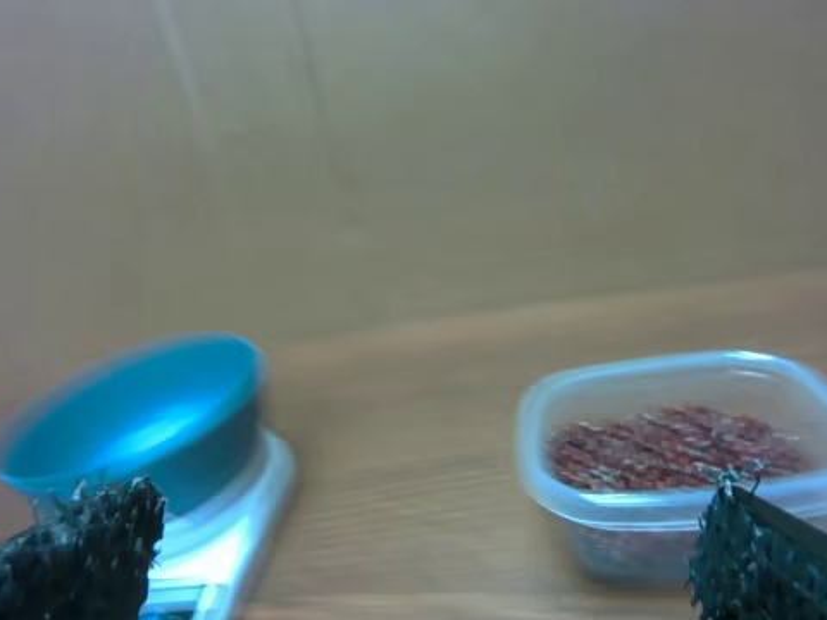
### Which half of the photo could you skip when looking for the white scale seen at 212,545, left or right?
right

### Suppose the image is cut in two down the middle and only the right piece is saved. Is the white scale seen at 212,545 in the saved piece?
no

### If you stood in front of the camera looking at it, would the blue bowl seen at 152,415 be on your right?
yes

